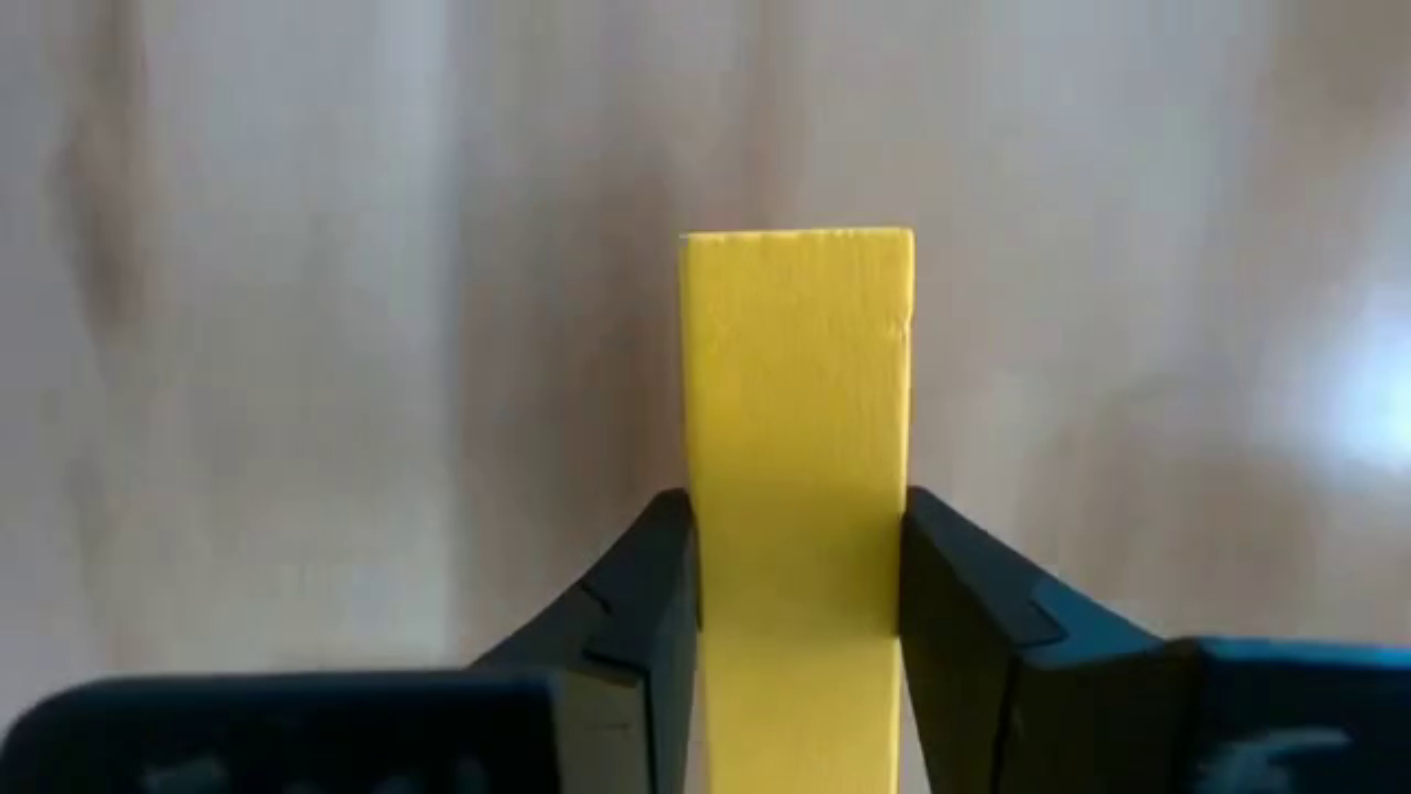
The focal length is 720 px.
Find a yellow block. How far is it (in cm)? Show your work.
Pixel: (796, 296)
Endpoints: (697, 511), (900, 511)
Span in the image = 900 − 697 = 203 px
Actual span ≈ 2.7 cm
Distance = focal length × actual span / span in the image = 720 × 2.7 / 203 = 9.6 cm
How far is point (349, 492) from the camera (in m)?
0.119
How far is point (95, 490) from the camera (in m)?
0.115
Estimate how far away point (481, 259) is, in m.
0.114
